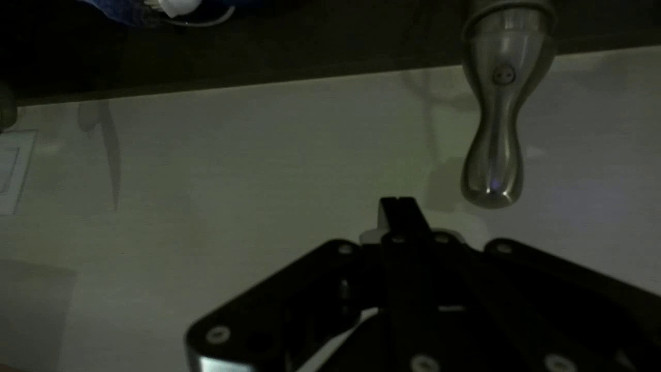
Of point (368, 200) and the handle at pixel (494, 124), the one with the larger depth is point (368, 200).
Between point (319, 228) and point (506, 168), the one more in the foreground is point (506, 168).
The estimated depth of point (251, 88) from the camera is 0.413 metres.
